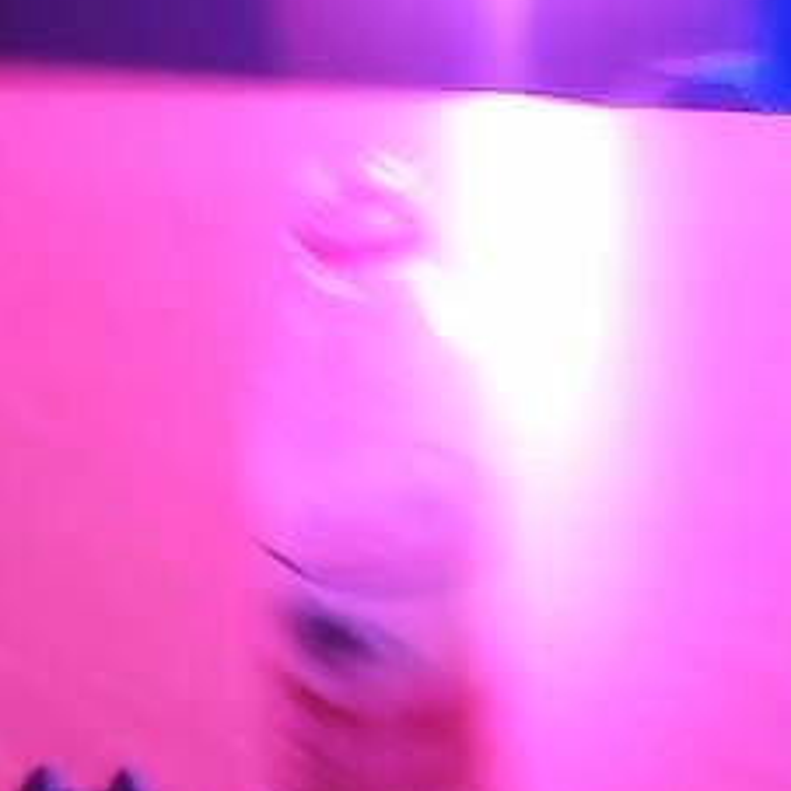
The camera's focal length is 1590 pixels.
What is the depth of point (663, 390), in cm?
68.8
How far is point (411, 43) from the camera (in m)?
2.06
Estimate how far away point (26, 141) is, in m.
1.04
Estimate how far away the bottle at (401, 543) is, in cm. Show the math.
True span ~ 5.6 cm
Edge pixels: (264, 550), (481, 539)
Span in pixels = sqrt((481 - 264)**2 + (550 - 539)**2) = 217 px
Distance = focal length * true span / span in pixels = 1590 * 5.6 / 217 = 41.0 cm
